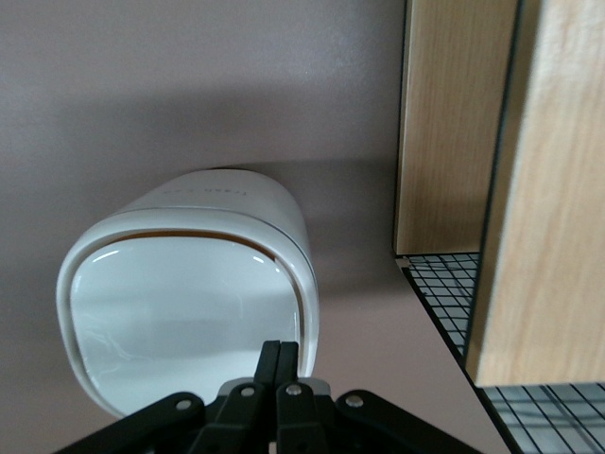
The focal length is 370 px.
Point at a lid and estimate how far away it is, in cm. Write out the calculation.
Pixel: (175, 314)
Edges: (73, 331), (300, 304)
Size in pixels = sqrt((300 - 73)**2 + (331 - 304)**2) = 229 px
Physical size ~ 11.6 cm
Depth = focal length * physical size / size in pixels = 370 * 11.6 / 229 = 18.7 cm
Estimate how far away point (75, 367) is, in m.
0.191
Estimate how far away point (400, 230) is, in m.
0.304
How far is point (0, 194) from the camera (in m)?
0.295
